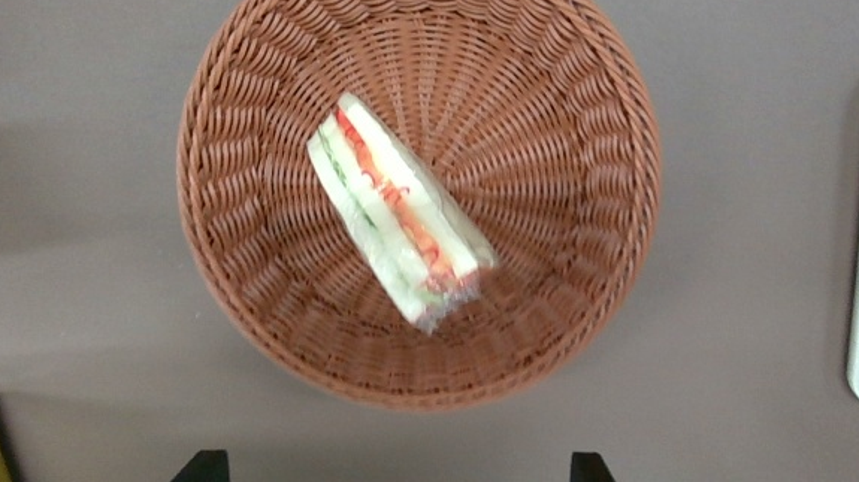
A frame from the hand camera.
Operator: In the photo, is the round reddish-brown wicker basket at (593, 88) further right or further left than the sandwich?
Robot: right
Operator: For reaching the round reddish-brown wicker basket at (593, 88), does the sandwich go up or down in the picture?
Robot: up
